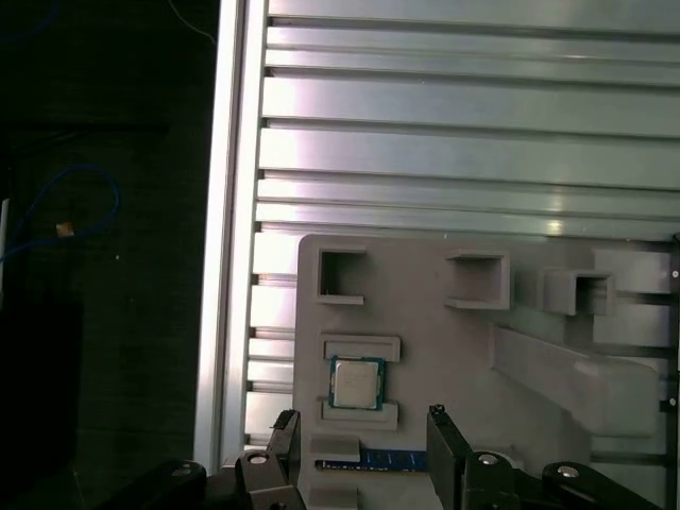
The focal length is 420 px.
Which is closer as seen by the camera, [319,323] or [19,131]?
[319,323]

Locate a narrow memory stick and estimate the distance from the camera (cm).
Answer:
(367, 460), 28.8 cm

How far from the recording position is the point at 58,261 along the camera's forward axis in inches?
46.13

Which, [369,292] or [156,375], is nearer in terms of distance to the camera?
[369,292]

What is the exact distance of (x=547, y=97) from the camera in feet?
1.041

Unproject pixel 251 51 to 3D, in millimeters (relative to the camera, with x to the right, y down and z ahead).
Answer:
(-68, -160, 321)

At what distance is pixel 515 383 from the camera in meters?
0.305

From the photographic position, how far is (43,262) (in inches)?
46.09

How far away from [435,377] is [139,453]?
44.85 inches

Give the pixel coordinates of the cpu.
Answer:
(357,383)

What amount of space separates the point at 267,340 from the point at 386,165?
0.160 m

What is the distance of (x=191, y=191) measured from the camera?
46.28 inches

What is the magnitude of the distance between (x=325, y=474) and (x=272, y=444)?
208mm

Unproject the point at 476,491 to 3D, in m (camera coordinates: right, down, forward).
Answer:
(0.030, 0.052, 0.093)

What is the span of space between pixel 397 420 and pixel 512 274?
0.440ft

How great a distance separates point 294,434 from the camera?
5.22 inches

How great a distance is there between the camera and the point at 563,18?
31.8 centimetres

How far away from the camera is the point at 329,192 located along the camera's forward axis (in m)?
0.318

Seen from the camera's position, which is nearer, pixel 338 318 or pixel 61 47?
pixel 338 318
